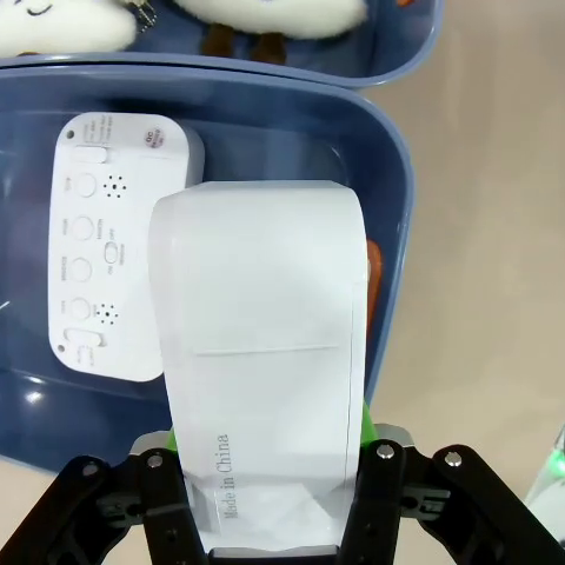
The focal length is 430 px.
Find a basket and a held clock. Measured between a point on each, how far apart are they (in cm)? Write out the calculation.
Basket: at (393, 177), depth: about 16.7 cm
Held clock: at (259, 365), depth: about 9.1 cm
Gap across the image: about 8.1 cm
Depth gap = 16.7 - 9.1 = 7.6 cm
Straight-line distance = sqrt(gap across the image^2 + depth gap^2) = sqrt(8.1^2 + 7.6^2) = 11.1 cm
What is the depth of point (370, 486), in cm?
9.2
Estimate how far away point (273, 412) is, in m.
0.10
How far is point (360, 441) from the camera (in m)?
0.11
